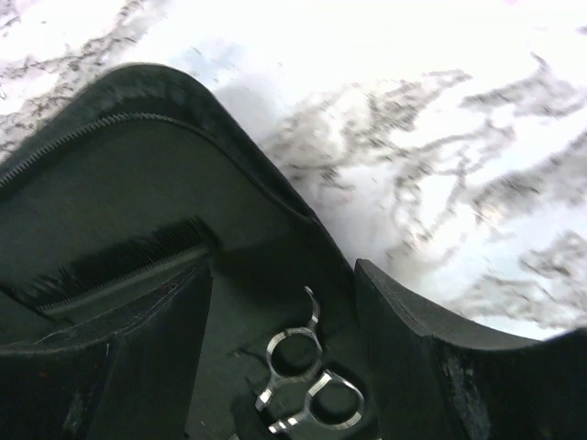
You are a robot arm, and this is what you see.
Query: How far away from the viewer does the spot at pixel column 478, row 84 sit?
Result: Roughly 13.8 cm
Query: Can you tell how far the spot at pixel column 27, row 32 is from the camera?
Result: Roughly 15.9 cm
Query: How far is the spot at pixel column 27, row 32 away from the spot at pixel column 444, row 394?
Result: Roughly 21.0 cm
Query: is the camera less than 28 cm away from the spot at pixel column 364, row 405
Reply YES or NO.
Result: YES
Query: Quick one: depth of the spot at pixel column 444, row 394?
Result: Roughly 6.0 cm
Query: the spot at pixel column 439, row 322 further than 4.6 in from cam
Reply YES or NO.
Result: NO
